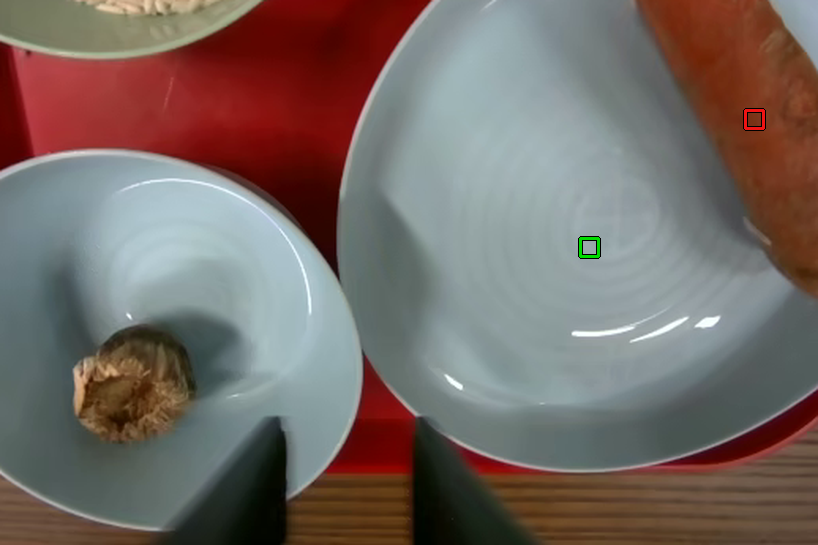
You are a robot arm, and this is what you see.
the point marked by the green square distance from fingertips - 12 cm.
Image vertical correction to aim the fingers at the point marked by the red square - Up.
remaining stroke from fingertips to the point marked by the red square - 6 cm.
